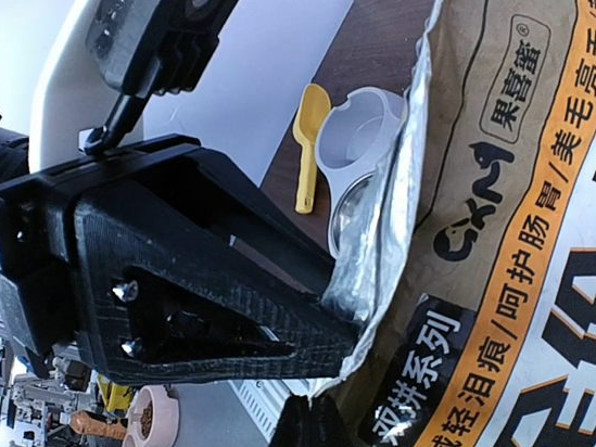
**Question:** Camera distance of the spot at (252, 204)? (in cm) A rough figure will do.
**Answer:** approximately 12 centimetres

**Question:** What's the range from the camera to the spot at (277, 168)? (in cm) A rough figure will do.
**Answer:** approximately 71 centimetres

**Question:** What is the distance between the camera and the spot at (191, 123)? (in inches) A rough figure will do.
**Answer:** approximately 27 inches

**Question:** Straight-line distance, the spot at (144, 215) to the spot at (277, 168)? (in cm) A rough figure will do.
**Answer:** approximately 63 centimetres

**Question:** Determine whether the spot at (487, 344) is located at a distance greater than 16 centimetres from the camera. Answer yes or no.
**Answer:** no

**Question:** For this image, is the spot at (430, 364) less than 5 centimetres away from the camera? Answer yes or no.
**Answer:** no

